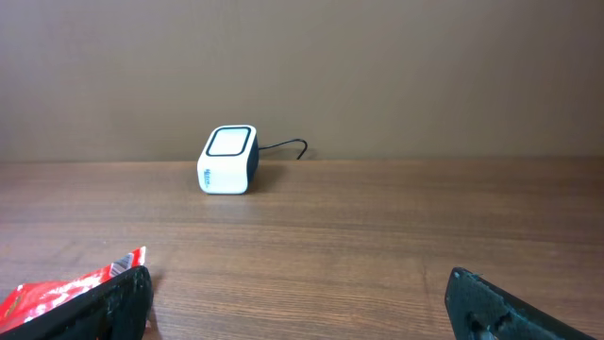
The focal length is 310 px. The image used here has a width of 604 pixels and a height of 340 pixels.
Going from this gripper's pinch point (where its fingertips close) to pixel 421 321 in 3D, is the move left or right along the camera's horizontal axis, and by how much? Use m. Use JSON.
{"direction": "right", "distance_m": 0.114}

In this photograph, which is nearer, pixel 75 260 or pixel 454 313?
pixel 454 313

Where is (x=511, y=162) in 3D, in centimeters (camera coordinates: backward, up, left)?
(-55.8, 1.1, -39.1)

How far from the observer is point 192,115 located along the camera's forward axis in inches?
25.92

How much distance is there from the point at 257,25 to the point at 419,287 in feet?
1.639

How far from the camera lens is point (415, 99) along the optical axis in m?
0.573

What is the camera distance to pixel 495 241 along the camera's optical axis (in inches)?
14.71

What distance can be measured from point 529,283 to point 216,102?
0.583m

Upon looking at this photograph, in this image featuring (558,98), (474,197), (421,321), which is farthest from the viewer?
(558,98)

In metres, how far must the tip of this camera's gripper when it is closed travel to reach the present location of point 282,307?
0.241

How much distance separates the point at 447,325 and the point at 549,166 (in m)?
0.428

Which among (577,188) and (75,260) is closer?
(75,260)

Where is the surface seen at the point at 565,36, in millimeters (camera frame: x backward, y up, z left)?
(-492, 215, -432)

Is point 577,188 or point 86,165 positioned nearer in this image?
point 577,188

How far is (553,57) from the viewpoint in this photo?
1.663ft

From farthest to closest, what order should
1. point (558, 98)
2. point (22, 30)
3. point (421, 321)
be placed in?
1. point (22, 30)
2. point (558, 98)
3. point (421, 321)

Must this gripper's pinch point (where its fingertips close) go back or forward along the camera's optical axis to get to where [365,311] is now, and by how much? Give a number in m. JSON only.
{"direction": "forward", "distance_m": 0.203}

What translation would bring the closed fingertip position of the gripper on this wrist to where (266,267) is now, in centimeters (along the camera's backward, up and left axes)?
(-26.8, -8.2, 3.8)

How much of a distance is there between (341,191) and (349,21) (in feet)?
0.972

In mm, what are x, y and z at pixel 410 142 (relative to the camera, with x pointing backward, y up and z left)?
(-610, 53, -221)

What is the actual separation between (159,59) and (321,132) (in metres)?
0.358

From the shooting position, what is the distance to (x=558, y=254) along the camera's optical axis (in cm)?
34.6

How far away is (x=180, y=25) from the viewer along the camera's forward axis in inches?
22.86

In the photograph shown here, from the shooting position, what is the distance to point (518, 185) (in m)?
0.486

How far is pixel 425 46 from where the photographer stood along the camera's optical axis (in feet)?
1.743

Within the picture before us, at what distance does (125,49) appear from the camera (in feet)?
2.025

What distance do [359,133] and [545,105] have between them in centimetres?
33.2
